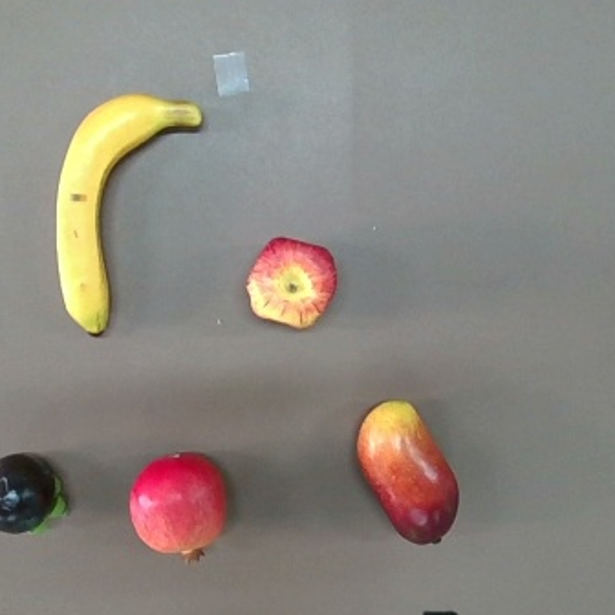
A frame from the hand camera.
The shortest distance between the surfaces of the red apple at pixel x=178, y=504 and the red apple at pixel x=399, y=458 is 11 cm.
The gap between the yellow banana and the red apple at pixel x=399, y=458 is 21 cm.
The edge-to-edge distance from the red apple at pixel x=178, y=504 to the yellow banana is 11 cm.
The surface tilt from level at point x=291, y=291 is 5°.
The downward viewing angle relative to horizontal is 82°.
